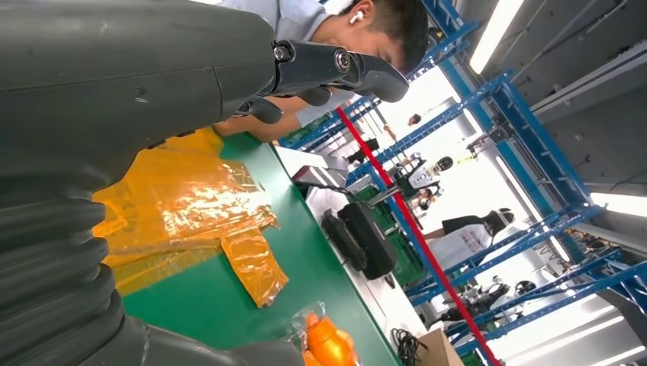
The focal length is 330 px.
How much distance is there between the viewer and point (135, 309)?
0.336 metres
